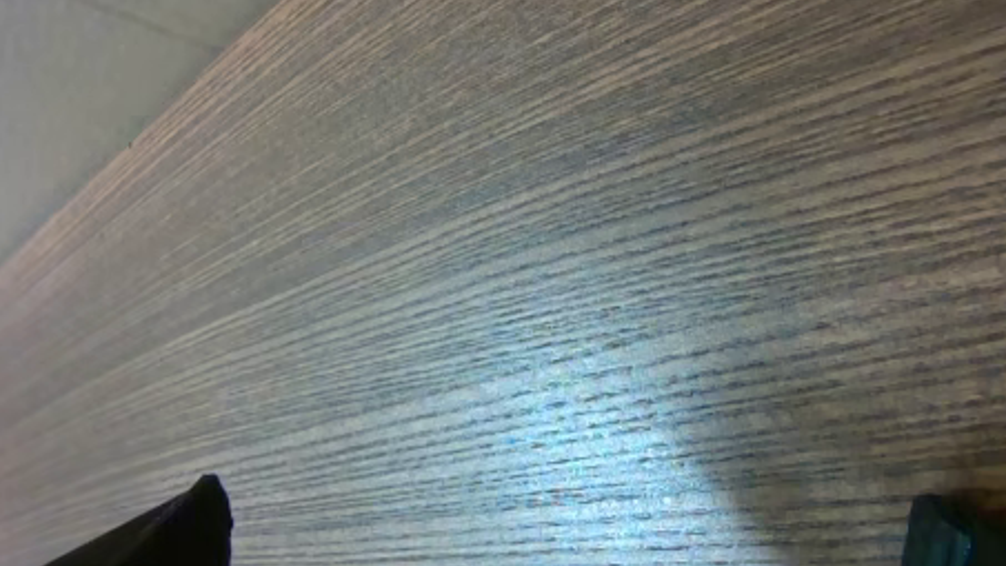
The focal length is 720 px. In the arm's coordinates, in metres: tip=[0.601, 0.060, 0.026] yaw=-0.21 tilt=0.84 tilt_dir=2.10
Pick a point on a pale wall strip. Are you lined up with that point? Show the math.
Pale wall strip: at (9, 1)
Spot straight below the gripper: (701, 496)
Offset right in the picture ≈ -0.213 m
Offset up in the picture ≈ 0.137 m
Picture right, in the arm's axes = (cos(yaw), sin(yaw)) = (cos(-0.21), sin(-0.21)) = (0.978, -0.208)
Picture up, in the arm's axes = (-sin(yaw), cos(yaw)) = (0.208, 0.978)
Move = offset right × picture right + offset up × picture up = -0.213 × (0.978, -0.208) + 0.137 × (0.208, 0.978) = (-0.180, 0.178) m
Target = tip + move = (0.601, 0.060) + (-0.180, 0.178) = (0.421, 0.238) m
Distance to move = √((-0.180)² + 0.178²) = 0.253 m
Lined up (within 0.02 m)? 0.253 ≥ 0.02, so no
